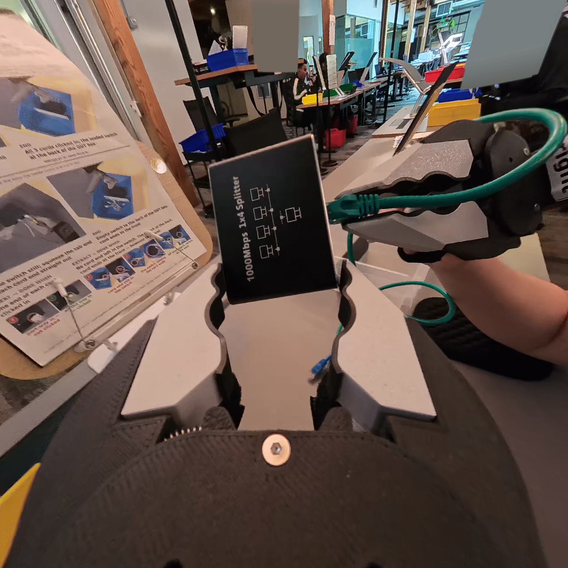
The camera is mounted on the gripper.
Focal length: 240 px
> i need the depth for the instruction sheet located at (77, 215)
A. 32.7cm
B. 16.9cm
A. 32.7cm
> i need the depth for the black switch located at (272, 221)
A. 12.7cm
B. 7.9cm
C. 4.9cm
A. 12.7cm
> i need the depth for the black mat located at (461, 338)
A. 97.9cm
B. 156.1cm
C. 38.5cm
D. 61.4cm
C. 38.5cm
> i need the depth for the blue plug located at (319, 367)
A. 38.7cm
B. 10.1cm
C. 19.8cm
A. 38.7cm
> i need the depth for the point at (88, 74)
A. 63.9cm
B. 29.7cm
C. 137.5cm
D. 295.7cm
D. 295.7cm
> i need the depth for the point at (131, 124)
A. 380.1cm
B. 225.5cm
A. 380.1cm
